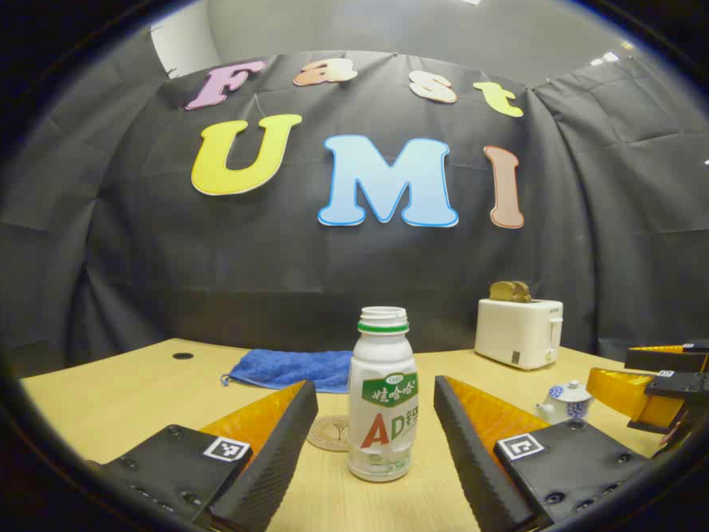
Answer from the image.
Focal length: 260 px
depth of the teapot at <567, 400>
7.0 in
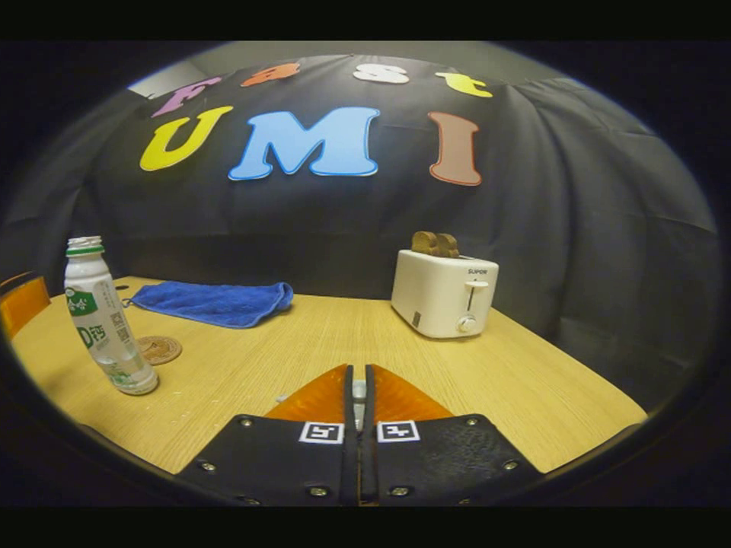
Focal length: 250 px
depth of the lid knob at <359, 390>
4.1 in
